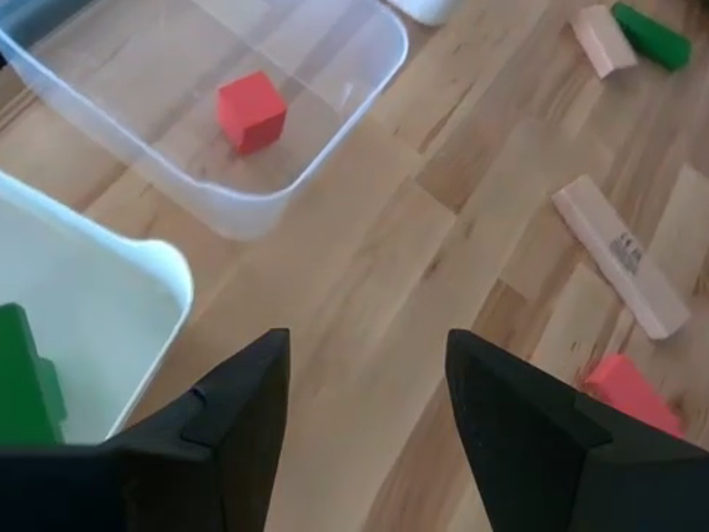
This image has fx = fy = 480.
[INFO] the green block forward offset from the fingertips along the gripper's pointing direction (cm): 7.4
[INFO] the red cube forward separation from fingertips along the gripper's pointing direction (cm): 19.2
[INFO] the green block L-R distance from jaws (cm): left: 14.9
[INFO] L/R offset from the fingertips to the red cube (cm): left: 5.8
